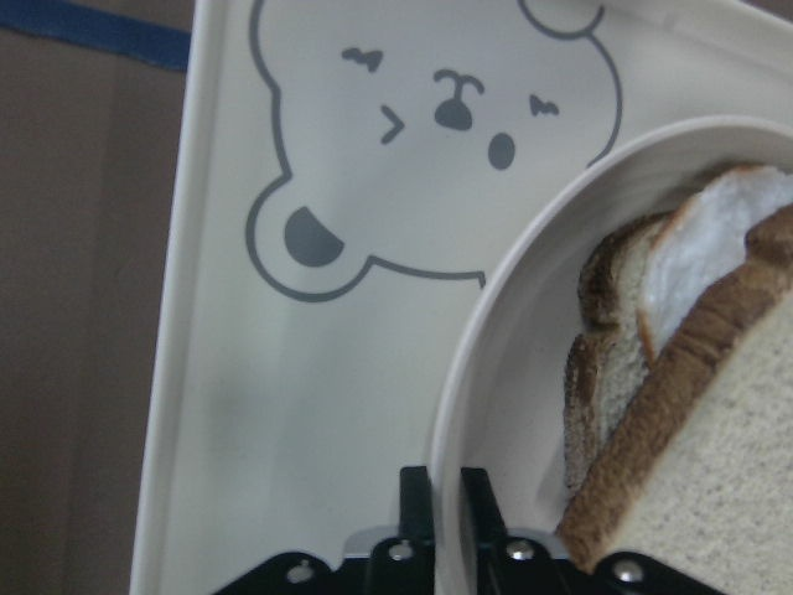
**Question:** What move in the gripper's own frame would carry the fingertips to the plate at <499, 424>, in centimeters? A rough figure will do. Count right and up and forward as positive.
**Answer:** (2, 2, 2)

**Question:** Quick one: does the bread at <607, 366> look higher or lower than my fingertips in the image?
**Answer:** higher

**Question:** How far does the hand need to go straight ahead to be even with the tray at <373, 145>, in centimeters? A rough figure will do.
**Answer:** 1

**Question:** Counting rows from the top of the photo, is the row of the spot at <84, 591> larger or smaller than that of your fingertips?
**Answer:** larger

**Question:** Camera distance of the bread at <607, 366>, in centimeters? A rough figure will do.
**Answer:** 17

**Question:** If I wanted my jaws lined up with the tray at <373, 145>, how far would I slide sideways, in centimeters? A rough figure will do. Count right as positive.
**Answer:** -2

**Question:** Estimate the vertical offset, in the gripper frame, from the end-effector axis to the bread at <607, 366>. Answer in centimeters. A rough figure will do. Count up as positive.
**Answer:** 4

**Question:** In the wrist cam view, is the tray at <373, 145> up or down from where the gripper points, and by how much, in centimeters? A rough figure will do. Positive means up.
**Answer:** 10

